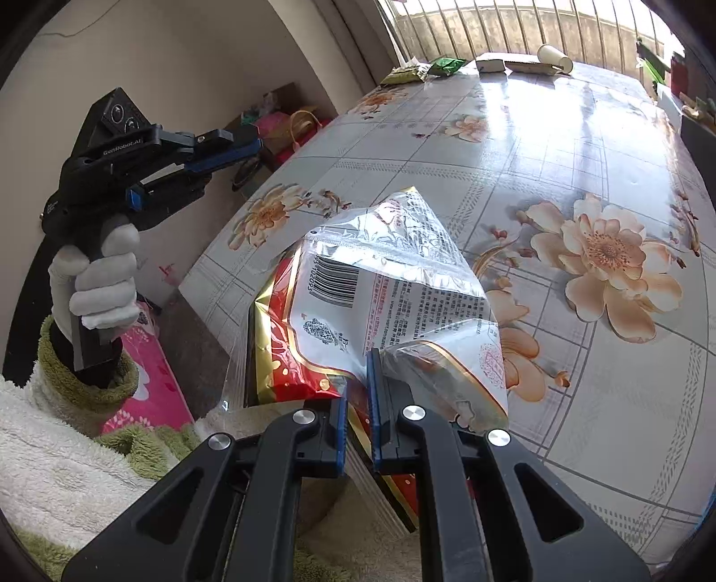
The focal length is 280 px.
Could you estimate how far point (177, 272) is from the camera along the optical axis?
1320mm

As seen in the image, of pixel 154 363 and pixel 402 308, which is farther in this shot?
pixel 154 363

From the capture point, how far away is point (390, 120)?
331 mm

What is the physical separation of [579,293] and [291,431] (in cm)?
16.7

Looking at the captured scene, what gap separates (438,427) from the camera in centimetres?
6.8

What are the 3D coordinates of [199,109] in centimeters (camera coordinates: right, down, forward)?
(-85.0, -100.5, 103.5)

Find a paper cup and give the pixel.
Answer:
(554, 58)

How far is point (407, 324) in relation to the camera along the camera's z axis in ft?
0.362

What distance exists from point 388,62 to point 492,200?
1.211m

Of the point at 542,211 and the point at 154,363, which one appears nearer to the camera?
the point at 542,211

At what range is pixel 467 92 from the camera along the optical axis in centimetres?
31.1

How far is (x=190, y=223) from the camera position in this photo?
1.280 m

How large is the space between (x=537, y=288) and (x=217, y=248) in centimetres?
35.3

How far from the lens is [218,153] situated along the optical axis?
6.17 inches

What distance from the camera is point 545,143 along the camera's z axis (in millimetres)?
197

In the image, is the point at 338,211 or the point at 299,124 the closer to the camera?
the point at 338,211

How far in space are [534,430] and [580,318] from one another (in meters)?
0.069

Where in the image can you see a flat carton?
(492,62)

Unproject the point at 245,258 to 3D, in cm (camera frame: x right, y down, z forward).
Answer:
(-12.3, -4.1, 28.0)
